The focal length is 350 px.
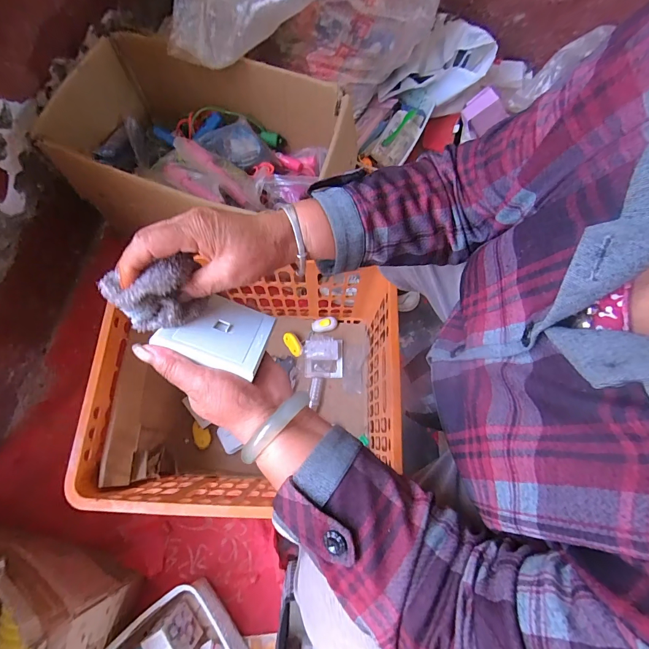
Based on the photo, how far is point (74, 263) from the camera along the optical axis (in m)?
0.891

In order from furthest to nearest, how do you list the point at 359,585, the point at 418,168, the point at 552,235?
the point at 418,168 > the point at 359,585 > the point at 552,235

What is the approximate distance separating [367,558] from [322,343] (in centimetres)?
54.5

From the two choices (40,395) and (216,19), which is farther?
(40,395)

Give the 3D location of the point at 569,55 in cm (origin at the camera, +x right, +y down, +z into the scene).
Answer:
(62.7, -68.9, 89.3)

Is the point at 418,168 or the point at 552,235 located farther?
the point at 418,168

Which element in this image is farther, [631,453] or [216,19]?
[216,19]

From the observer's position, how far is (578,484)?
0.185 m

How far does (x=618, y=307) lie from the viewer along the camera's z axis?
188 mm

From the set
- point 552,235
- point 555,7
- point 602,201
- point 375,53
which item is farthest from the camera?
point 555,7

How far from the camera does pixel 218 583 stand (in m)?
0.699

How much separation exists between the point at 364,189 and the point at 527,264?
6.08 inches

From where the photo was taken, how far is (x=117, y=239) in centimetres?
100.4

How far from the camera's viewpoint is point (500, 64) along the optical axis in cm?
104.5

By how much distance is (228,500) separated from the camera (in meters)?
0.495

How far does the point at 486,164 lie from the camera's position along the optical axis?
29.7cm

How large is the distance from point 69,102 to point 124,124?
0.122 m

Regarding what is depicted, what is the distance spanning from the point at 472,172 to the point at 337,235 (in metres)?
0.135

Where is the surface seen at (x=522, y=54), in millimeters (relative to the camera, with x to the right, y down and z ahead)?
(588, -798, 1033)

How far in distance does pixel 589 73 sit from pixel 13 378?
106.4 cm

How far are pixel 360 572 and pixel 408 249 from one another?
0.275m

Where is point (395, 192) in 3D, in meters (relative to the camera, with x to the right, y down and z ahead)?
(0.065, -0.121, 0.318)

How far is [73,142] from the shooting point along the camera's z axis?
2.506 feet
